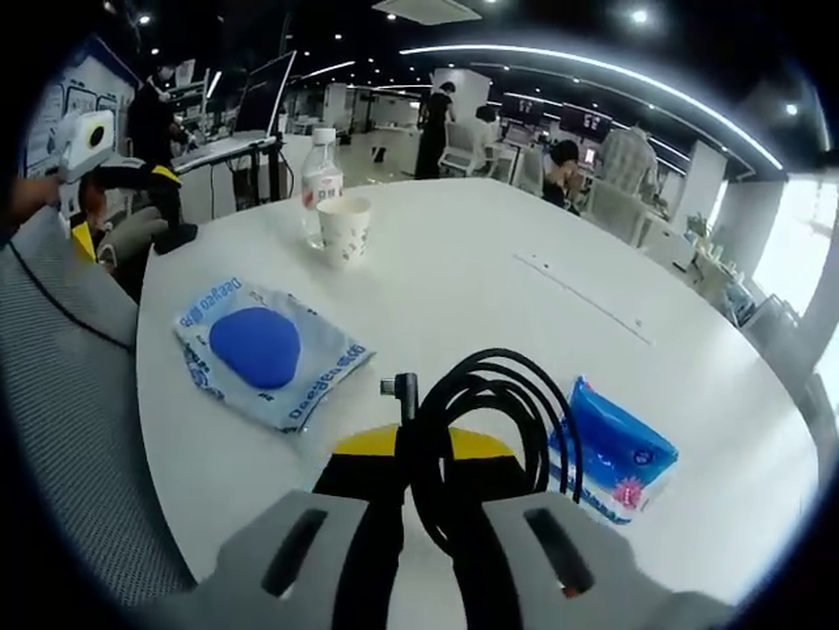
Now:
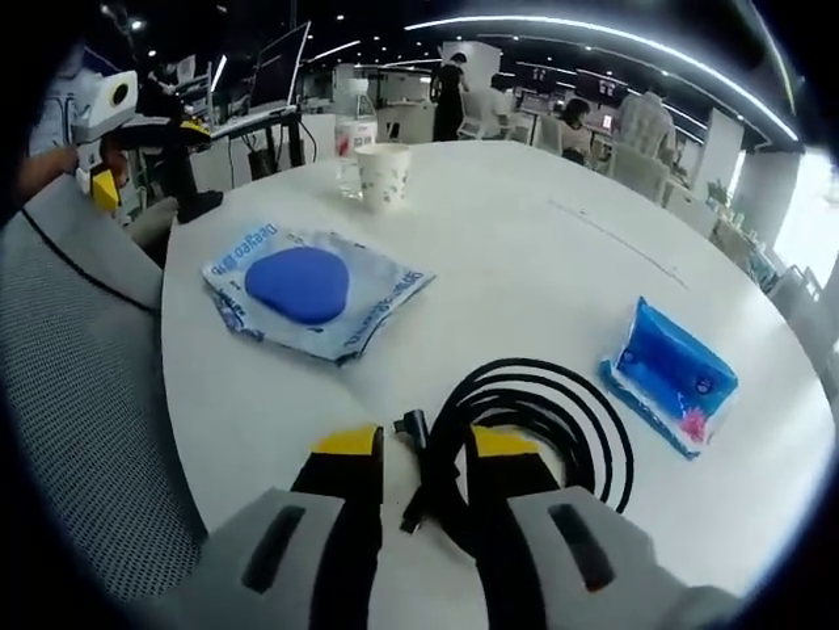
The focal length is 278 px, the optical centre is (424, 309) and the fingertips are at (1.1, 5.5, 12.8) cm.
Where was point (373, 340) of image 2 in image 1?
[314, 415]
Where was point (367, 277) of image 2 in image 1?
[316, 347]
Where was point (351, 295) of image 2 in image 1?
[300, 365]
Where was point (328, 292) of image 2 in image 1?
[280, 359]
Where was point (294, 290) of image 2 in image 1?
[250, 354]
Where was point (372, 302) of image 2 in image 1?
[317, 375]
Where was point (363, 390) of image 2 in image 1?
[305, 459]
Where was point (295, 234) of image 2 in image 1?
[257, 291]
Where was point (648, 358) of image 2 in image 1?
[586, 434]
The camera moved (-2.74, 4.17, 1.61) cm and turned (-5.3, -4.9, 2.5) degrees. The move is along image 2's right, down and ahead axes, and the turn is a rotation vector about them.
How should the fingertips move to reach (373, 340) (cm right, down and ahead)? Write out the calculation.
Same point in image 1: (314, 415)
Lens distortion: too large to triangulate
Depth by eye: about 19.0 cm
Right of the camera = (x - centre x) * depth / focal length = (373 - 424) * 19.0 / 278 = -3.5 cm
Down from the camera = (y - centre y) * depth / focal length = (340 - 309) * 19.0 / 278 = 2.1 cm
Offset = (right, down, depth) - fingertips = (-3.5, 2.1, 19.0) - (1.1, 5.5, 12.8) = (-4.6, -3.4, 6.2) cm
Would the fingertips close on that exact spot? no
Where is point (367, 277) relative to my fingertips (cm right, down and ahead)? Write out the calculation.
Same point in image 1: (316, 347)
Lens distortion: too large to triangulate
Depth by eye: about 22.4 cm
Right of the camera = (x - centre x) * depth / focal length = (367 - 424) * 22.4 / 278 = -4.6 cm
Down from the camera = (y - centre y) * depth / focal length = (277 - 309) * 22.4 / 278 = -2.6 cm
Offset = (right, down, depth) - fingertips = (-4.6, -2.6, 22.4) - (1.1, 5.5, 12.8) = (-5.7, -8.1, 9.6) cm
Would the fingertips close on that exact spot? no
